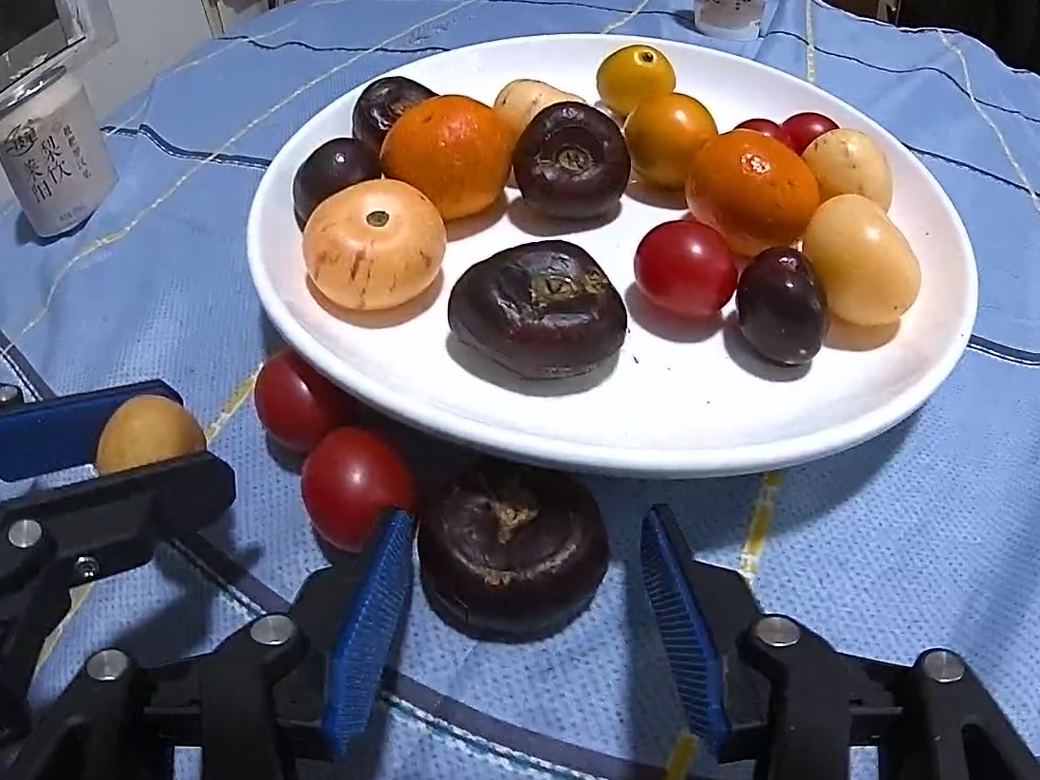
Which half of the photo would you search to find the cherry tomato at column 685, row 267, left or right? right
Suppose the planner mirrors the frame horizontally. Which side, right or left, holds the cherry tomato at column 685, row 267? left
